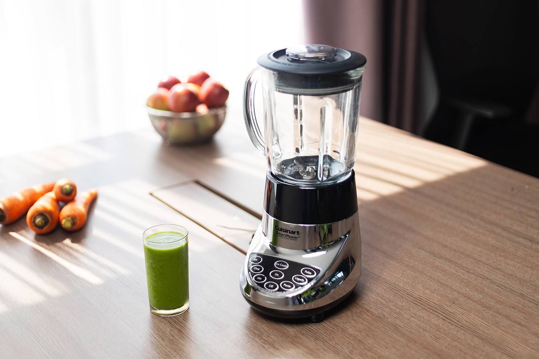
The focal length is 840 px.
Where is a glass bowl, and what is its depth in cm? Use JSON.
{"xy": [187, 124], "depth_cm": 171.4}
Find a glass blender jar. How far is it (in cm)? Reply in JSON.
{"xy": [307, 112], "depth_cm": 123.2}
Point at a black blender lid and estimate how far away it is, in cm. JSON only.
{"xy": [312, 60], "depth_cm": 112.9}
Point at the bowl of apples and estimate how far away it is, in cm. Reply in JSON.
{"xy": [188, 108], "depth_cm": 170.3}
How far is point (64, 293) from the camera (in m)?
1.200
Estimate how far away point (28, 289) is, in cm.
120.9
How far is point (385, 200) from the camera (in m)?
1.488
